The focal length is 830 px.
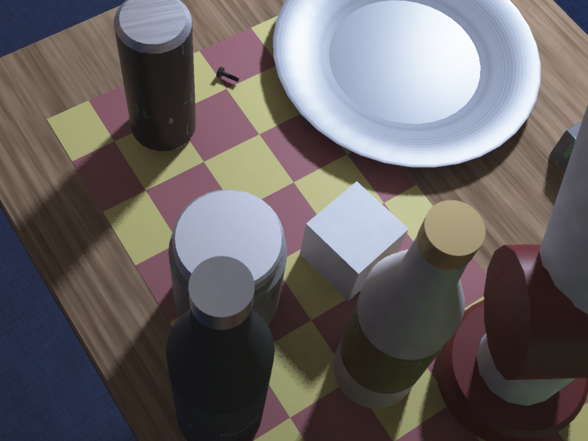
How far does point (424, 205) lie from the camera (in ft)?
2.203

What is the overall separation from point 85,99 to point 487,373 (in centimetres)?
38.8

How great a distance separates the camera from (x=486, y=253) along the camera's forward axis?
65.7 centimetres

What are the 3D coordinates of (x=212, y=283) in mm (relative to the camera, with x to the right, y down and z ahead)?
(-37, 29, 378)

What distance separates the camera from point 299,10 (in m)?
0.734

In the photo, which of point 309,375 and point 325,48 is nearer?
point 309,375

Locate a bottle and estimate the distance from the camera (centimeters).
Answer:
[220,355], 41.7 centimeters

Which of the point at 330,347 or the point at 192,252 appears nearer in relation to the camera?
the point at 192,252

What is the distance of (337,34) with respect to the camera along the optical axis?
0.738 m

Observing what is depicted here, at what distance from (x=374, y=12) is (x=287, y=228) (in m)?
0.233

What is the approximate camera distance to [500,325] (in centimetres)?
49.3

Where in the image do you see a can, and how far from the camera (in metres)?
(157, 70), 0.575 metres

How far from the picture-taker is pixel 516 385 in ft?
1.771

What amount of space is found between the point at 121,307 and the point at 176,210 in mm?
89

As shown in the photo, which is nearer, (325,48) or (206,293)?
(206,293)

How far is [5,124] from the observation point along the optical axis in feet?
2.209

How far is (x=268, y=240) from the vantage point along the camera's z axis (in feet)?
1.745

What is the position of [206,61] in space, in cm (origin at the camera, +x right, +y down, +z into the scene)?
(-7.6, -13.8, 71.8)

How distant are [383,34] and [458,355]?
309mm

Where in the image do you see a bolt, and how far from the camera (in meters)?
[223,73], 0.706 meters
